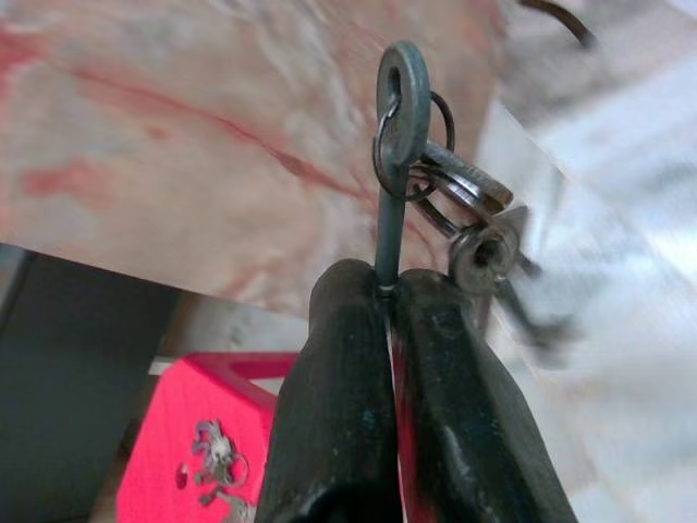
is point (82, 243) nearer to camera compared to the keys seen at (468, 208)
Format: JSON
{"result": false}
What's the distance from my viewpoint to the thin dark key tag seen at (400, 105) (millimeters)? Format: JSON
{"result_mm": 81}
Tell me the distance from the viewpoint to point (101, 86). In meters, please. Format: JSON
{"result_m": 0.290}
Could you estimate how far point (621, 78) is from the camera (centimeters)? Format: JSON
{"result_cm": 82.7}
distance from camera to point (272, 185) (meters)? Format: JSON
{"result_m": 0.405}
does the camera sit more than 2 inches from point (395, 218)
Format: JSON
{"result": true}
